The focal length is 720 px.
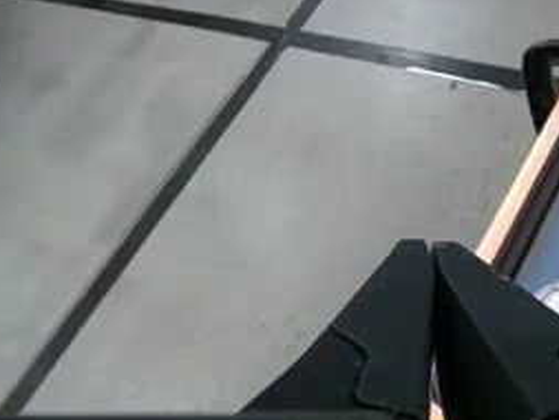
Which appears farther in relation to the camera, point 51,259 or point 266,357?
point 51,259

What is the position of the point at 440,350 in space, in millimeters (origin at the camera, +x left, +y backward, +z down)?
(-21, -90, 18)

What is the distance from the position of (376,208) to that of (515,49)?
2.070ft

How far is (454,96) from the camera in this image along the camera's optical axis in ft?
6.463

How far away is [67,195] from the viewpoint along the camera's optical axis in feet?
8.048

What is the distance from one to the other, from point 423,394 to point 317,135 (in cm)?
206.9

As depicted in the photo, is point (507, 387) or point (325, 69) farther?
point (325, 69)

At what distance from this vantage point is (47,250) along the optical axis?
2331 mm

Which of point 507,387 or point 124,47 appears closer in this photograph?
point 507,387

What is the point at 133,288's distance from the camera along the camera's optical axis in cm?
207.5

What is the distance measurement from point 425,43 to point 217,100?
0.720 meters

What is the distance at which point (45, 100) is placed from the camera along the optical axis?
9.333 feet

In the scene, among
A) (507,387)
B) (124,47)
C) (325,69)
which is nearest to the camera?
(507,387)

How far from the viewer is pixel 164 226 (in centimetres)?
217.3

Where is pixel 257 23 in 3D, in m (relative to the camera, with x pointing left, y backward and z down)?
(0.076, -2.578, -0.679)

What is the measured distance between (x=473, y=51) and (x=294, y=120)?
0.579m

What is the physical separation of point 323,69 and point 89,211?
0.870 meters

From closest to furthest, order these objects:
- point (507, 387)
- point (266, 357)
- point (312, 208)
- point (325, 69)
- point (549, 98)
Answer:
1. point (507, 387)
2. point (549, 98)
3. point (266, 357)
4. point (312, 208)
5. point (325, 69)

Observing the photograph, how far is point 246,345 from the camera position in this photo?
5.880 ft

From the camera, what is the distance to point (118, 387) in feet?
6.216

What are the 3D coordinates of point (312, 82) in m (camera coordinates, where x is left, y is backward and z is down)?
(-0.109, -2.259, -0.406)

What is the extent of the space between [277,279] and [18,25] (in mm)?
2093

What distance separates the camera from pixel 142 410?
182.5 centimetres
